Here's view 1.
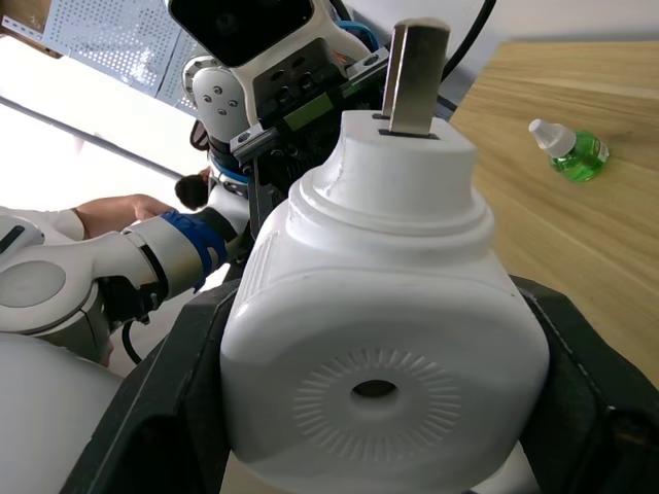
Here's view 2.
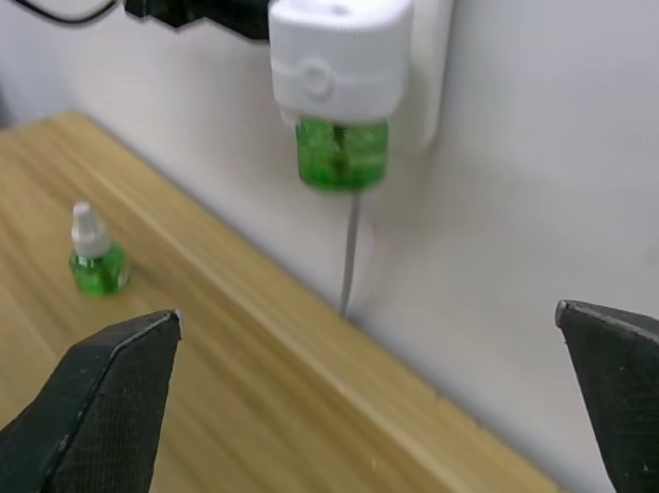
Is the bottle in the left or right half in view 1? right
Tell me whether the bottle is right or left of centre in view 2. left
